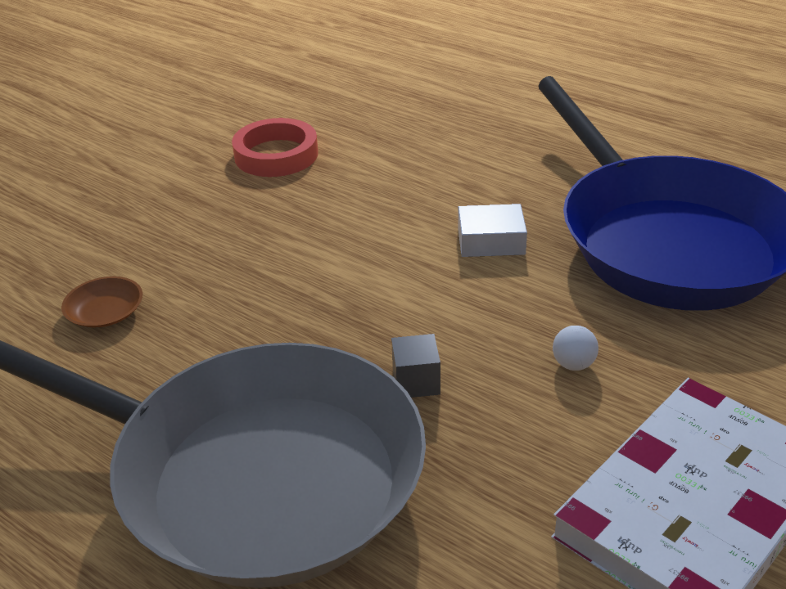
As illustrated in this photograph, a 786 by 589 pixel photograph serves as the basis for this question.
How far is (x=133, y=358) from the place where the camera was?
34.91 inches

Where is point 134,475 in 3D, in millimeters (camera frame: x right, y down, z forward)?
(-199, 140, 739)

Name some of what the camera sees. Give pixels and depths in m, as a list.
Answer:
- bowl [102, 301]: 0.950 m
- cube [417, 364]: 0.811 m

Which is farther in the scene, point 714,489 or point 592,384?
point 592,384

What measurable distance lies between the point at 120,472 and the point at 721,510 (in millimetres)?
446

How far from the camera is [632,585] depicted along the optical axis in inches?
26.56

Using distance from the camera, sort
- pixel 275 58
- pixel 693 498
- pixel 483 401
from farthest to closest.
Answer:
pixel 275 58 → pixel 483 401 → pixel 693 498

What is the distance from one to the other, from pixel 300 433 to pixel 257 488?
6.5cm

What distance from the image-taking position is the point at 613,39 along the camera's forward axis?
4.627ft

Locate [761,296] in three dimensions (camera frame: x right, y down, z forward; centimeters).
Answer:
(35.7, 0.2, 92.7)

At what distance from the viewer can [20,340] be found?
913 millimetres

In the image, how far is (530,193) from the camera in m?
1.09

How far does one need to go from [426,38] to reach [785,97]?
1.691ft

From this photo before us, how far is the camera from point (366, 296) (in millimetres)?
948

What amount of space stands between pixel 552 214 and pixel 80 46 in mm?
819

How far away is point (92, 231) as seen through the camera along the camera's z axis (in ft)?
3.47

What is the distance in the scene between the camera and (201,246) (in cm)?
102.6
